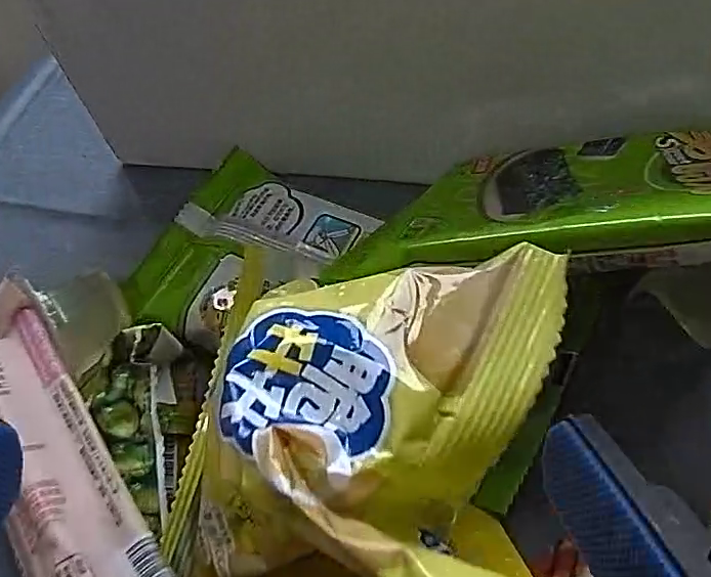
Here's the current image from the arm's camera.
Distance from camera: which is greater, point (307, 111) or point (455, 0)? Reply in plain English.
As for point (307, 111) and point (455, 0), the farther away is point (307, 111).
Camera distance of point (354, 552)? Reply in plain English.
Measured from the camera, point (354, 552) is 4.2 inches away.
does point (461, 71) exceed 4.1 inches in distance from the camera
Yes.
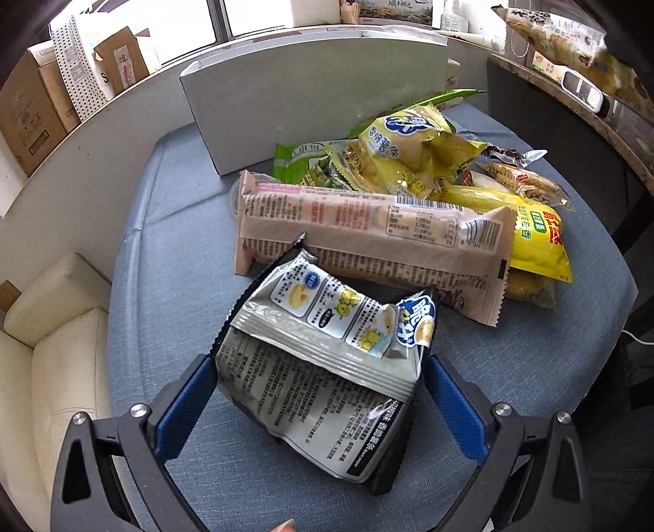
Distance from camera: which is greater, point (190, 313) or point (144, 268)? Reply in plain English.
As for point (190, 313) and point (144, 268), the farther away is point (144, 268).
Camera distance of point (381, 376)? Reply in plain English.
Measured from the camera, point (381, 376) is 3.5 inches away.
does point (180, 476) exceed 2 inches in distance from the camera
Yes.
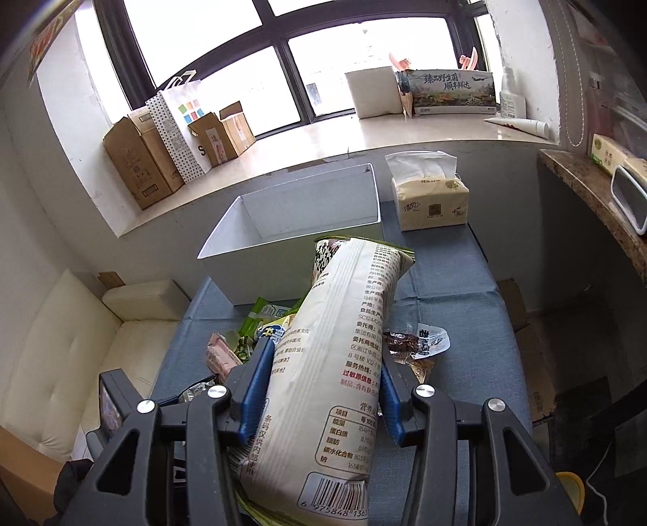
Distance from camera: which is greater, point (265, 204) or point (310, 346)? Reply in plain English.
As for point (265, 204) and point (310, 346), the farther away is point (265, 204).
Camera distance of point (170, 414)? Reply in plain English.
Measured from the camera, point (170, 414) is 2.5 inches away.
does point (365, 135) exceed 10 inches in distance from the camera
Yes.
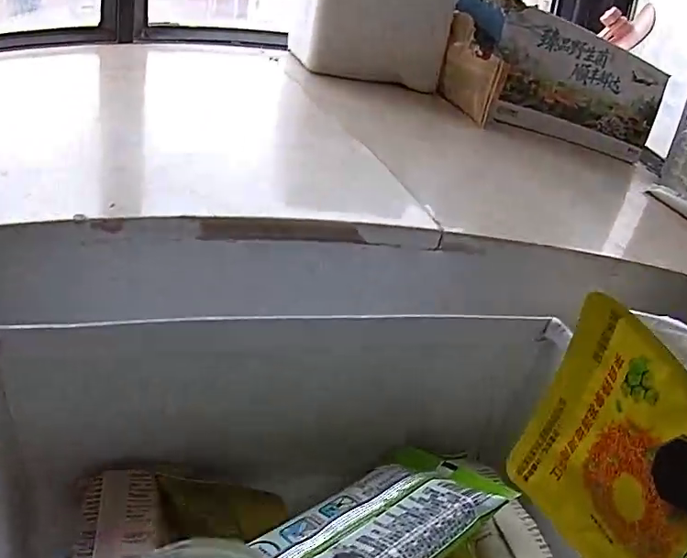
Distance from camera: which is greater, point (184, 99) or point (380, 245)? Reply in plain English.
As for point (184, 99) and point (380, 245), the farther away is point (184, 99).
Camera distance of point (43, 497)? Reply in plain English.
Measured from the camera, point (43, 497) is 9.6 inches away.
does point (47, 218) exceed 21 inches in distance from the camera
No.
